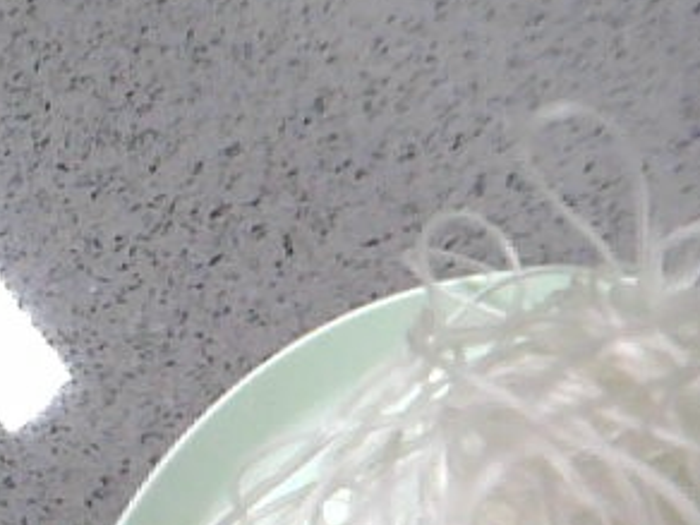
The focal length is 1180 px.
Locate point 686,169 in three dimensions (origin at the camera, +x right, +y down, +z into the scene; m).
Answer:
(0.075, -0.021, 0.259)

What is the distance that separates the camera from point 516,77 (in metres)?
0.286

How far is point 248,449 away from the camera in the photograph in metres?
0.252

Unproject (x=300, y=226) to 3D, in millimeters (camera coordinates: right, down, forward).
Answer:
(-12, -9, 289)

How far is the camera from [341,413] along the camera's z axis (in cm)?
24.9

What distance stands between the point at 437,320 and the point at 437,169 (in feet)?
0.172

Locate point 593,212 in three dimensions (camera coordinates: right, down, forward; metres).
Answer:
(0.055, -0.011, 0.263)

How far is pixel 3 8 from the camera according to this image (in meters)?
0.359

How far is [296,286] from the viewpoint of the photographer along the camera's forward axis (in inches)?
11.10

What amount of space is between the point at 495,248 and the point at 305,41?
0.084m

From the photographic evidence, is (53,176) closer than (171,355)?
No

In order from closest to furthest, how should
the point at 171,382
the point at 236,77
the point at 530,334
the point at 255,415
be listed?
the point at 530,334 < the point at 255,415 < the point at 171,382 < the point at 236,77

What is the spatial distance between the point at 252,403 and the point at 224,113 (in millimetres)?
93

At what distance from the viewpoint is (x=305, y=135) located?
0.986 ft

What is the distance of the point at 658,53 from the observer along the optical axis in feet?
0.899

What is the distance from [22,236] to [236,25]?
79mm

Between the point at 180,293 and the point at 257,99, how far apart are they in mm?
56

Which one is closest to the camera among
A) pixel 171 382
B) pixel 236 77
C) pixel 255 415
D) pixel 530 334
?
pixel 530 334

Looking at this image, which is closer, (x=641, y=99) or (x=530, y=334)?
(x=530, y=334)

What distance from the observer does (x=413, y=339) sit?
24.6 centimetres

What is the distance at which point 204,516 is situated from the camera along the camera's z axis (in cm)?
25.0

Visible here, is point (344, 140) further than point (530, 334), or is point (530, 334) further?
point (344, 140)
